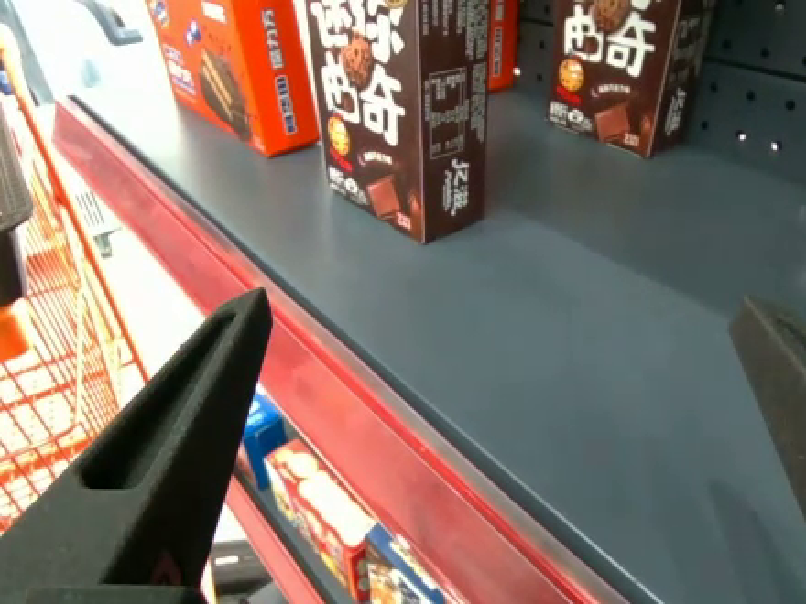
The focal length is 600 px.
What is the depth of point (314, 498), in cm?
54.6
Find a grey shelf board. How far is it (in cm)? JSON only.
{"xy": [535, 323], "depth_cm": 27.3}
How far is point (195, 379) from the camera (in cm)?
9.6
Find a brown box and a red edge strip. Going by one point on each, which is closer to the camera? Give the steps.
Brown box: at (631, 43), depth ≈ 37.5 cm
Red edge strip: at (524, 597), depth ≈ 20.6 cm
Compare the depths: 20.6 < 37.5
Closer: red edge strip
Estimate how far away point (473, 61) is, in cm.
28.5
